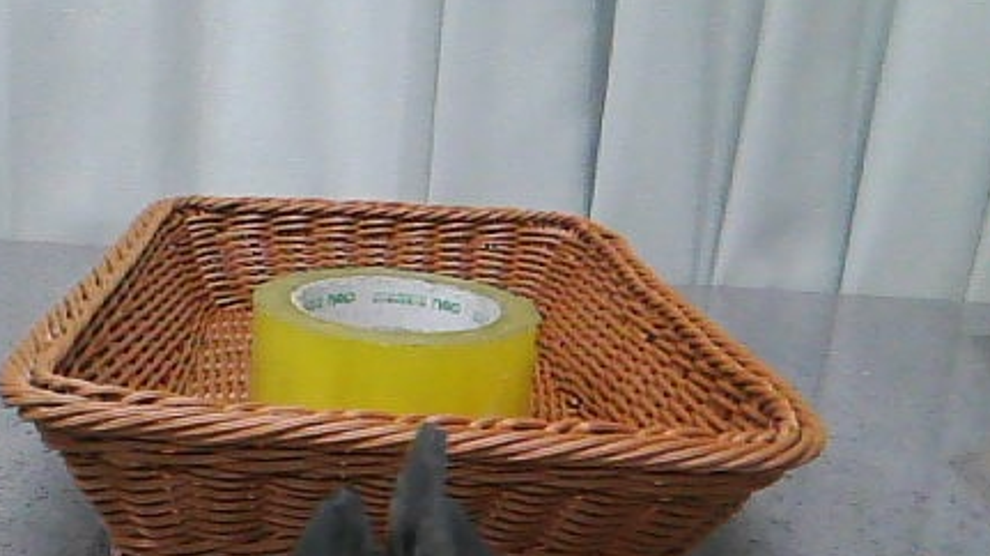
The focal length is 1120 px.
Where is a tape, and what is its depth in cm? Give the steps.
Position in the image: (380, 341)
Opposite edges: (253, 332), (533, 348)
Apparent size = sqrt((533 - 253)^2 + (348 - 332)^2) = 280 px
True size: about 10.4 cm
Depth = focal length * true size / apparent size = 1120 * 10.4 / 280 = 41.6 cm
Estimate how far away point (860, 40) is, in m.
0.788
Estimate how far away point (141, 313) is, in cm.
46.6
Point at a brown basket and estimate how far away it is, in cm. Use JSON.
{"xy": [171, 479], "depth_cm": 31.7}
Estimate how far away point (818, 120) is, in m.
0.796
